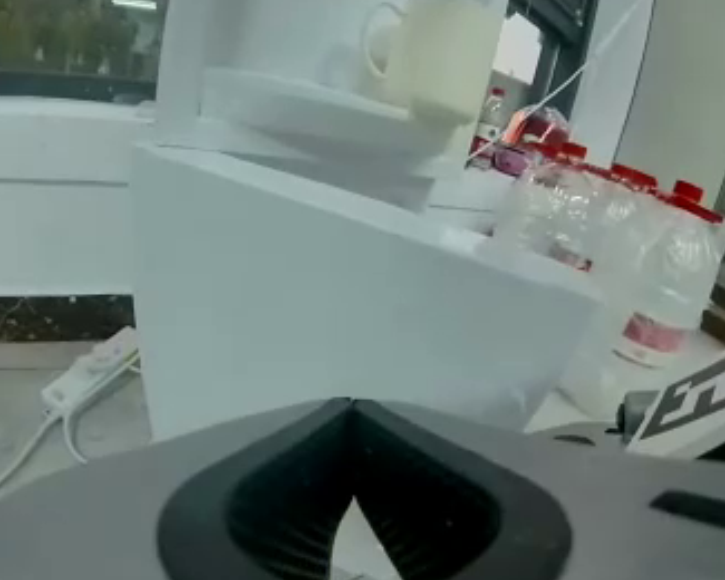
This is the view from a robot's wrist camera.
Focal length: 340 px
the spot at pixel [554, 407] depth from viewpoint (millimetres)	634
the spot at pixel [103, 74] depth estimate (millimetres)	511
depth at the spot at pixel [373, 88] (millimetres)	247
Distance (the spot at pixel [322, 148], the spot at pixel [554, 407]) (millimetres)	670
